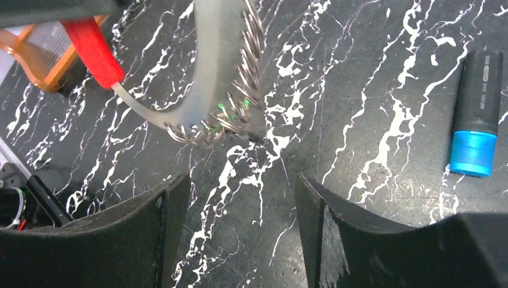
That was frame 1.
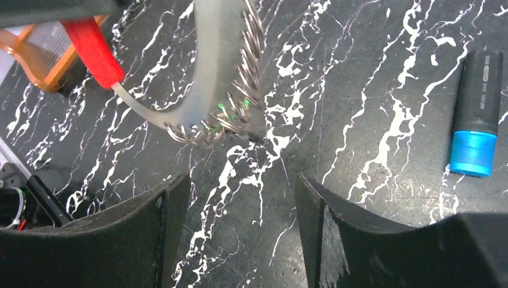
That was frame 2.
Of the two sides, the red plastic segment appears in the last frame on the left.
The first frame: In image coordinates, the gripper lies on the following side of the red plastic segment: right.
